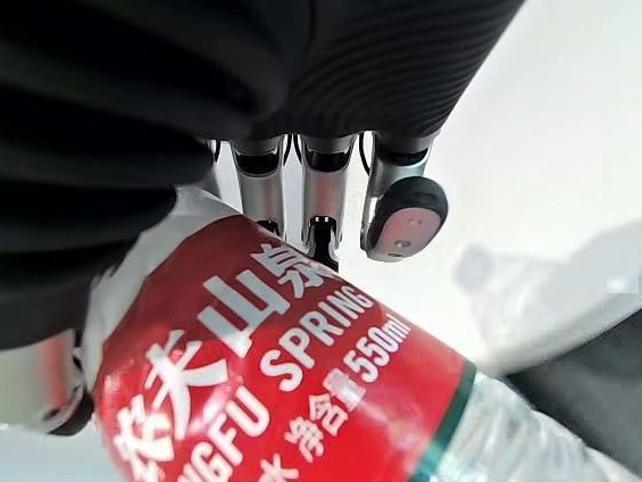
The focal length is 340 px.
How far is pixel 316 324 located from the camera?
78 mm

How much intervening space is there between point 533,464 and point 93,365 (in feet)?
0.314

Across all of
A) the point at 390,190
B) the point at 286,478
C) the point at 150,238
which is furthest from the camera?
the point at 390,190

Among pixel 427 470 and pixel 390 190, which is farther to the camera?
pixel 390 190

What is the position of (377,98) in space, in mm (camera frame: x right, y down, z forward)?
(11, -29, 71)

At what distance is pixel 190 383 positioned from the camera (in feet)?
0.225

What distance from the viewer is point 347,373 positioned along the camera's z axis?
0.235ft

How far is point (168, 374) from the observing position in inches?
2.75

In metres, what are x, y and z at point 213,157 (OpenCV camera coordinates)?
(-0.021, -0.016, 0.066)

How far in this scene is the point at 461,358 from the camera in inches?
3.23

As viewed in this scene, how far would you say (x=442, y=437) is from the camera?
6.7 cm

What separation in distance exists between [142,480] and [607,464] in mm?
100

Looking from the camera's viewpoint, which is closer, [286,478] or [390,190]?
[286,478]

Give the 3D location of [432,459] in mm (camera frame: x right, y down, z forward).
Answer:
(21, 42, 65)

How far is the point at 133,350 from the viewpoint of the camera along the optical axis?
0.073 meters

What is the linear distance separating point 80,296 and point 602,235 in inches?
11.69

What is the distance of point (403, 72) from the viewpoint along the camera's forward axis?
0.064m

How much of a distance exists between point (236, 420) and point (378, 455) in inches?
1.10

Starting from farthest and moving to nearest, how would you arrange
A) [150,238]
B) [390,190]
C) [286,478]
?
[390,190] → [150,238] → [286,478]

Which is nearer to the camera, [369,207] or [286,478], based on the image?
[286,478]

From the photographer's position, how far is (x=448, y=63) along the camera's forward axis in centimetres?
6.3

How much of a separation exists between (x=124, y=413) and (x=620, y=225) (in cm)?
29.3

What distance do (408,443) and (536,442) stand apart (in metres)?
0.028
